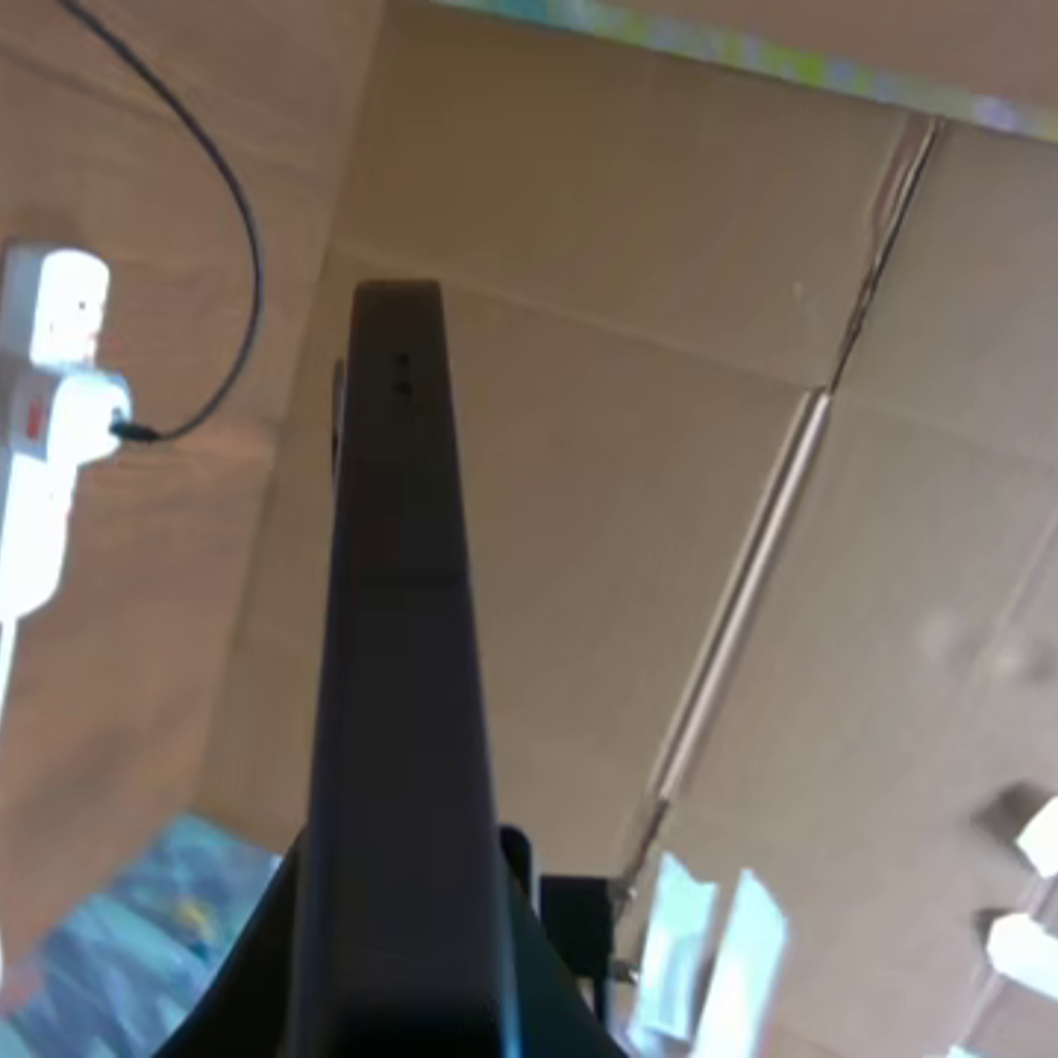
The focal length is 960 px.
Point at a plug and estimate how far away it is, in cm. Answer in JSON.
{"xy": [57, 401], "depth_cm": 47.5}
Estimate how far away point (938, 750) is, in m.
0.78
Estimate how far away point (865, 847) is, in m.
0.81
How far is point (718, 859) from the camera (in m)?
0.85
